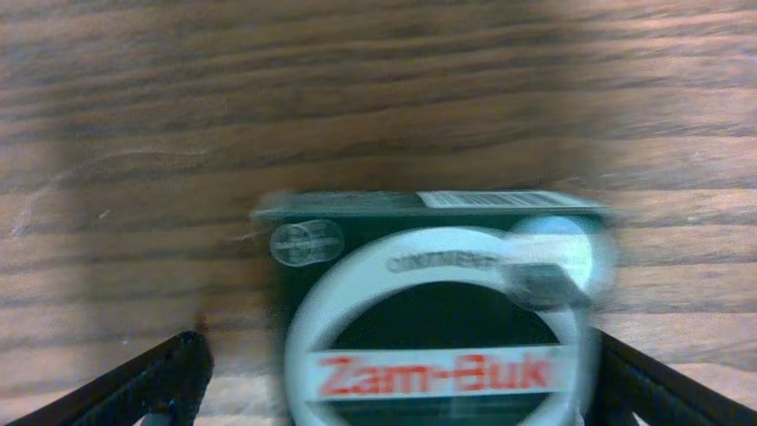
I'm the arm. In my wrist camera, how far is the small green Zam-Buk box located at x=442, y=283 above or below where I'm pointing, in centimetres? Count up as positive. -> +3.2
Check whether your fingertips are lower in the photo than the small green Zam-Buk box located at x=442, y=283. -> yes
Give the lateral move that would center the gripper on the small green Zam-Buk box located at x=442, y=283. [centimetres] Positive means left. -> -1.2
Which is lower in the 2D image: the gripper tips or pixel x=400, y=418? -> pixel x=400, y=418
